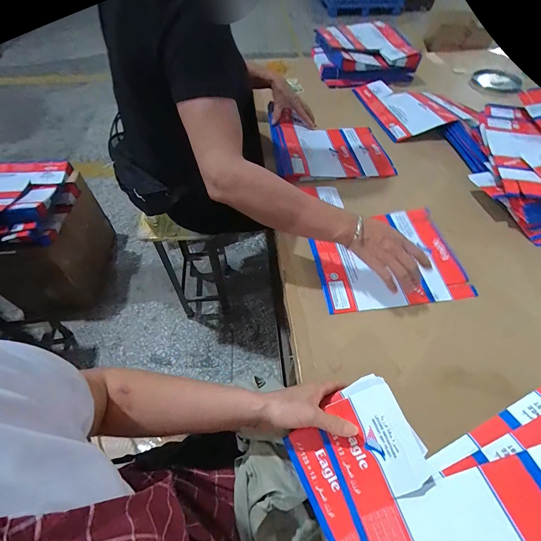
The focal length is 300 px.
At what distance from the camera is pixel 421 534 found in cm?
32.8

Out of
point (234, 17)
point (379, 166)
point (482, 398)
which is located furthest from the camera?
point (379, 166)

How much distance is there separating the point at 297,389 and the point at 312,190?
52.2 centimetres

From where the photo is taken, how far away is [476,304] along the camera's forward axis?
0.565 m

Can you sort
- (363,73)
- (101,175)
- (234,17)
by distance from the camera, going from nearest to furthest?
(234,17)
(363,73)
(101,175)

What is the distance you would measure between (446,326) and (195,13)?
0.675 meters

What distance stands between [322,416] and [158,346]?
103.2 centimetres

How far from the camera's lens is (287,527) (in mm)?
419

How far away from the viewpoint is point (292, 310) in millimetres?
557

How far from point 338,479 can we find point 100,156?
2.266m

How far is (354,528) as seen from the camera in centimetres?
34.9

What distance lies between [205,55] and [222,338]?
985 mm

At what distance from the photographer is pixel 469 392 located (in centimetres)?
48.0

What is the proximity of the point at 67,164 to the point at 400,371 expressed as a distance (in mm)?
1166

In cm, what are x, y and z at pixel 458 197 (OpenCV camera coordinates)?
(46.3, -18.0, 74.1)

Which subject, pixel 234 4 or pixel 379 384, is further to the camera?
pixel 234 4

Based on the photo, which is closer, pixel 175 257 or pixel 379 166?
pixel 379 166

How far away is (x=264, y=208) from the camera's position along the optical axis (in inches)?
18.36

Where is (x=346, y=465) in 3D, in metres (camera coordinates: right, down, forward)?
(0.094, 0.242, 0.372)

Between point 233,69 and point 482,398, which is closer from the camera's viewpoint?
point 482,398

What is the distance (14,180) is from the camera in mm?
1005

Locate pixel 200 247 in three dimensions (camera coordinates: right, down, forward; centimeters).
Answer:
(-33.8, -10.9, 144.9)

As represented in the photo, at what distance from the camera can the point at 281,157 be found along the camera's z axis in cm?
81.5
